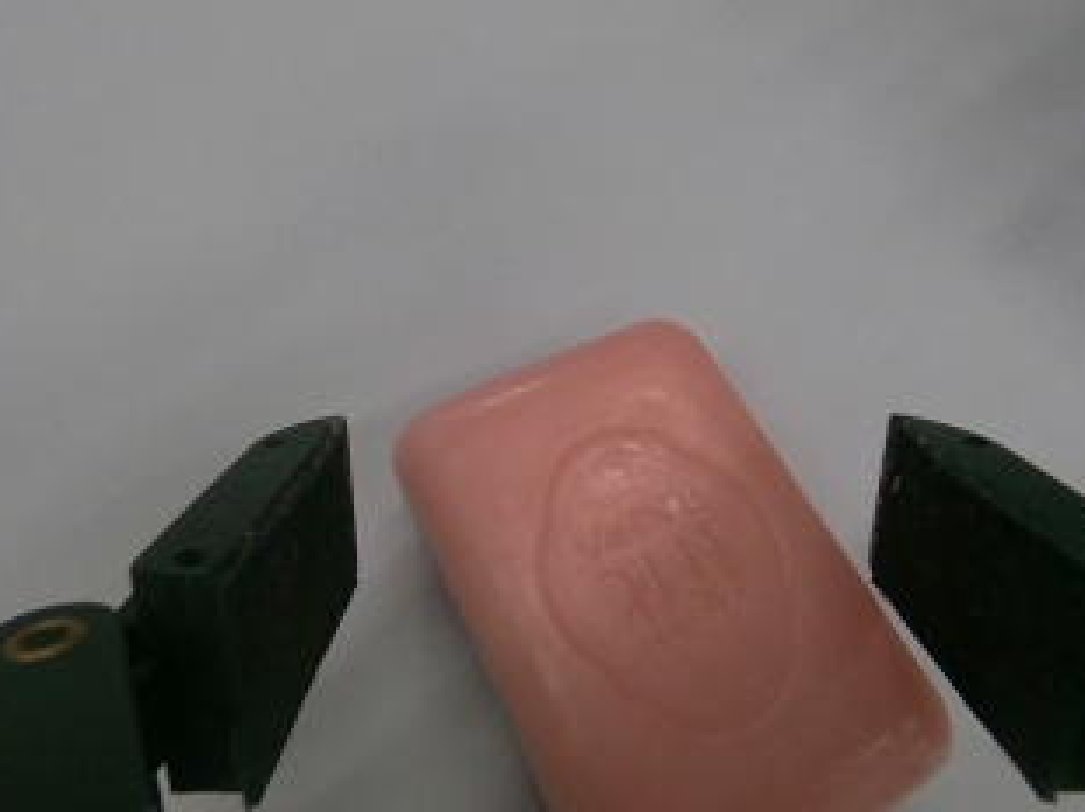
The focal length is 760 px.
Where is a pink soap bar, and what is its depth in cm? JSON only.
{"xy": [722, 705], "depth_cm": 9.8}
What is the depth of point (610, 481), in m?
0.109
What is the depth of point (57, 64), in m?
0.172
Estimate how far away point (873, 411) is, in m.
0.147
